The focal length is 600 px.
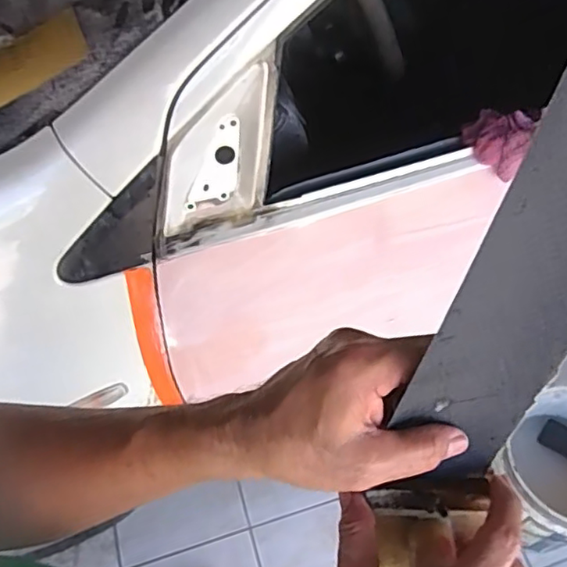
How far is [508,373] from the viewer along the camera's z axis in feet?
0.985

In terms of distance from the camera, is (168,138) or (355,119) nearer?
(168,138)

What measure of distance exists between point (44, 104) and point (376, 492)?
56.8 centimetres

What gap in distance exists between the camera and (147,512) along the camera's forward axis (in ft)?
4.757

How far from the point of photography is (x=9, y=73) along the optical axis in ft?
2.287

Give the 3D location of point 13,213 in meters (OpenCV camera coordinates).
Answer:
(-0.299, -0.077, 0.690)

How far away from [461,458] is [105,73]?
54.1cm

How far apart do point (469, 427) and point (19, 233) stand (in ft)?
1.859

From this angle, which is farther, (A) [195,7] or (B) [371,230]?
(B) [371,230]

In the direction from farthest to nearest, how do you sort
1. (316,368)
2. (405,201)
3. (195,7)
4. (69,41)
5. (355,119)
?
(355,119) > (405,201) > (69,41) > (195,7) > (316,368)

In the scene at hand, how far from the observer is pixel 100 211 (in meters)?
0.694

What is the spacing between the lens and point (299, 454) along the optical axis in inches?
12.36

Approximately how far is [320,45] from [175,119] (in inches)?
16.95

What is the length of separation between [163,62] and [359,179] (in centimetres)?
28.5

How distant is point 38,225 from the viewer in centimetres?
69.9

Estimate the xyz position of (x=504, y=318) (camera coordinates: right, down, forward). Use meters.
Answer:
(0.105, 0.016, 0.276)

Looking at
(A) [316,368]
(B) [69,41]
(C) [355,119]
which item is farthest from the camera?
(C) [355,119]

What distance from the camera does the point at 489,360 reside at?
0.296 meters

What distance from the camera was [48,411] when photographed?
39.2 centimetres

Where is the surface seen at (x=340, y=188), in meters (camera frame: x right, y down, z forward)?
(0.075, -0.122, 0.775)

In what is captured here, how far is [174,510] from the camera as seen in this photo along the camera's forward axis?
4.765 ft

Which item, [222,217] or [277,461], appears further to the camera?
[222,217]

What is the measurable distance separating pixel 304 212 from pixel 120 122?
24.8 centimetres
